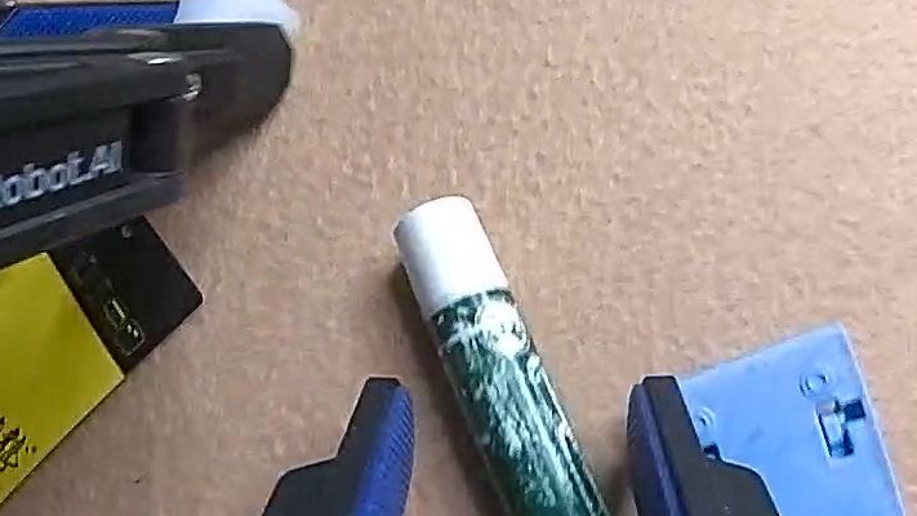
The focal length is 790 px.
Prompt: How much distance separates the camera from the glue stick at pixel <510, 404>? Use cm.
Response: 12.2 cm

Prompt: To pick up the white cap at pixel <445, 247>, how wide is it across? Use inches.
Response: 0.6 in

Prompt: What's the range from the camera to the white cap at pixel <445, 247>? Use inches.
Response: 5.2 in

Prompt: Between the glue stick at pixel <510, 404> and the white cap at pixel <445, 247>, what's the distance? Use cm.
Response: 2.9 cm

